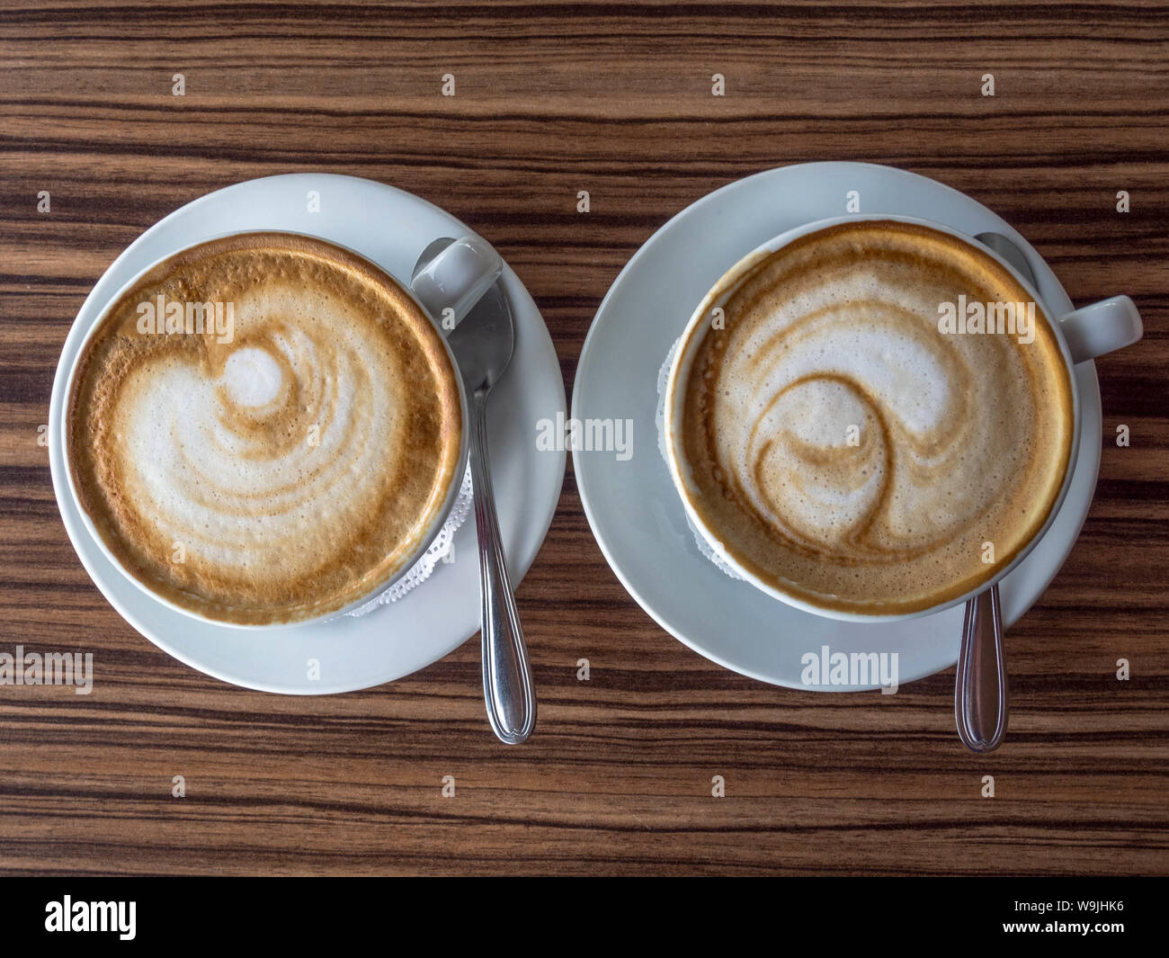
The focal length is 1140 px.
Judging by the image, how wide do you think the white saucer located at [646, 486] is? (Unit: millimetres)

about 149 millimetres

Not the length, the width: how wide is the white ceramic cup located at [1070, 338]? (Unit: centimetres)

about 10.7 centimetres

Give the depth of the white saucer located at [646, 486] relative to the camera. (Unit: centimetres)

about 32.7 centimetres

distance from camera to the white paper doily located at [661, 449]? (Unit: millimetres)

about 325 millimetres

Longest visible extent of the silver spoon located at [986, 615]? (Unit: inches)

about 5.8 inches

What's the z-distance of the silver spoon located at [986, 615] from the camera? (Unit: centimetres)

about 32.4 centimetres

